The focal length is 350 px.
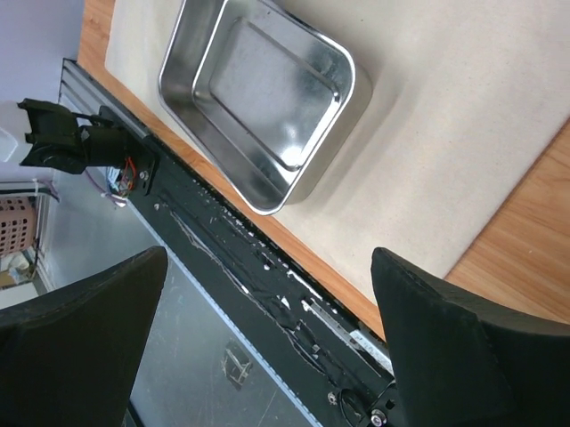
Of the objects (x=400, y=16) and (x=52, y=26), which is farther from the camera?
(x=52, y=26)

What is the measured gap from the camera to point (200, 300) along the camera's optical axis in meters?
0.47

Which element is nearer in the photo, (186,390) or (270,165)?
(270,165)

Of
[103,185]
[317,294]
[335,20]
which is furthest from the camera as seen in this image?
[103,185]

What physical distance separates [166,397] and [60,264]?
1.571 ft

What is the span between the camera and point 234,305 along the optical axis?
42.7 cm

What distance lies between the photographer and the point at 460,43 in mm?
242

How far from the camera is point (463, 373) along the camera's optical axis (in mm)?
75

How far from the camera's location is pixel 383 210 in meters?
0.29

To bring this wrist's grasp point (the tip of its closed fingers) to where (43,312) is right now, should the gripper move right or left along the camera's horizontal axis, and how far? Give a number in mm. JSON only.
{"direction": "left", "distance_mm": 48}

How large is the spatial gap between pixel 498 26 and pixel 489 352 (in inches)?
9.56

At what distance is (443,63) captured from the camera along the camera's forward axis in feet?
0.82

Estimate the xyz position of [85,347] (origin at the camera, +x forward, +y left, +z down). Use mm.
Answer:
(89, 51, 35)

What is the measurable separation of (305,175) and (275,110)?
0.323 feet

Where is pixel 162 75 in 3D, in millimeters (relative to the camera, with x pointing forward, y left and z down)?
(401, 140, -159)

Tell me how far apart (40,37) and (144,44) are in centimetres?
32.1

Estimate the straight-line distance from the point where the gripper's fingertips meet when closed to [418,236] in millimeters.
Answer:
169

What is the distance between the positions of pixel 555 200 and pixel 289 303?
250 mm

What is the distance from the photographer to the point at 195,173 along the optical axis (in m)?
0.46

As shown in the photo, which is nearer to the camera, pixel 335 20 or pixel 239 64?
pixel 335 20

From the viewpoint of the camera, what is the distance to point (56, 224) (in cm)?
82.0

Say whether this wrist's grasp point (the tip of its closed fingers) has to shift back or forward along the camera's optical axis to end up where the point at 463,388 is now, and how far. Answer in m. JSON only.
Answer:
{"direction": "back", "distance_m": 0.074}

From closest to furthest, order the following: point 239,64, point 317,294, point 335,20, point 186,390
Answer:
1. point 335,20
2. point 317,294
3. point 239,64
4. point 186,390

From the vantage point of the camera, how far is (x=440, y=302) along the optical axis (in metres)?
0.09

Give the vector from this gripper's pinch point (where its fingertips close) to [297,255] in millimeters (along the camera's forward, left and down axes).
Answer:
(209, -22, 26)

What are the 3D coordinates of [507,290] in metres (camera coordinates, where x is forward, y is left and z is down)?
(0.240, -0.157, 0.055)

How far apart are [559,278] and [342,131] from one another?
18.2cm
